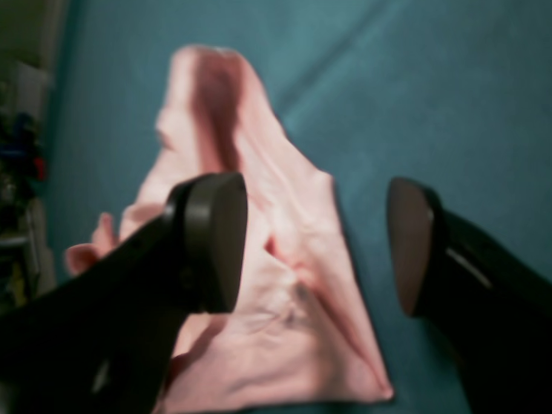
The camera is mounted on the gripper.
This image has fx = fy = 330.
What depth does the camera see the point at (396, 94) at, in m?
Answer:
approx. 0.140 m
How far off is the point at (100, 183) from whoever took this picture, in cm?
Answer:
approx. 51.0 cm
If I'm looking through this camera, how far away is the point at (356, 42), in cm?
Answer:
approx. 15.3 cm
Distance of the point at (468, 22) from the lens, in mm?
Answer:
approx. 116 mm
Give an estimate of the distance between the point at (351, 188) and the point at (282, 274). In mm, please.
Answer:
approx. 55 mm
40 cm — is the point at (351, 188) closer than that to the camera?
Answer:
yes
